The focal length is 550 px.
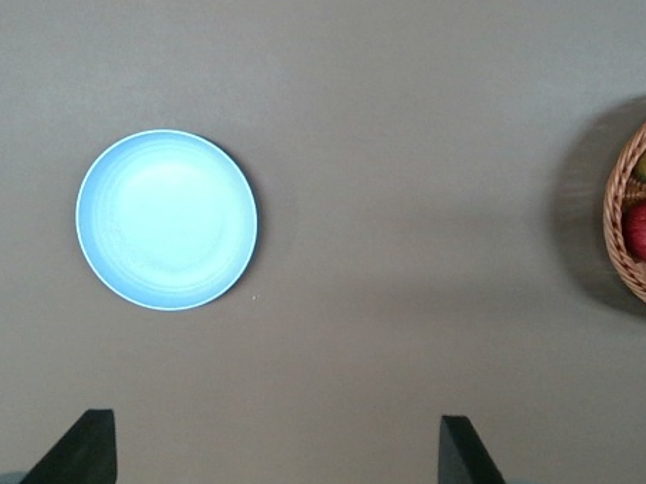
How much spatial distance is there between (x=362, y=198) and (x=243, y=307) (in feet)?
0.610

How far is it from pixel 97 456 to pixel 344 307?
1.664ft

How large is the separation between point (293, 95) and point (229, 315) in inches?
10.22

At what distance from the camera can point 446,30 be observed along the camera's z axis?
58.9 centimetres

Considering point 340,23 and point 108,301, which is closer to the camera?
point 340,23

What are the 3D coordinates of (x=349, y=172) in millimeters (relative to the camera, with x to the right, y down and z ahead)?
(30, -77, 613)

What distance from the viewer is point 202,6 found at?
583 millimetres

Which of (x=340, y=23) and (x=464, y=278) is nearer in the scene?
(x=340, y=23)

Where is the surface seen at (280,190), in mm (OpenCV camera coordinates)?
(-48, -57, 615)

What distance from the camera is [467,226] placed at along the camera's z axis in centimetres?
62.4

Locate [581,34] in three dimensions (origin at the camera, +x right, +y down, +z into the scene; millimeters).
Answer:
(277, -223, 591)

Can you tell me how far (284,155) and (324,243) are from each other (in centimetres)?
10.8

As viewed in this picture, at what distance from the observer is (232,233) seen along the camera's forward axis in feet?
2.012

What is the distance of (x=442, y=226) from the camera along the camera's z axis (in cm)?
62.4

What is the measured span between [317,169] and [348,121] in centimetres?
6.3

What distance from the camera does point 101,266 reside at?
1.996 ft

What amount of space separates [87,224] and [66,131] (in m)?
0.107

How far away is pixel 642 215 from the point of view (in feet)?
1.848

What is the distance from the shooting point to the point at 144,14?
58.4 centimetres

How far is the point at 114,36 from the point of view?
23.10 inches

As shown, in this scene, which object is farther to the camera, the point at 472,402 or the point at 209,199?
the point at 472,402
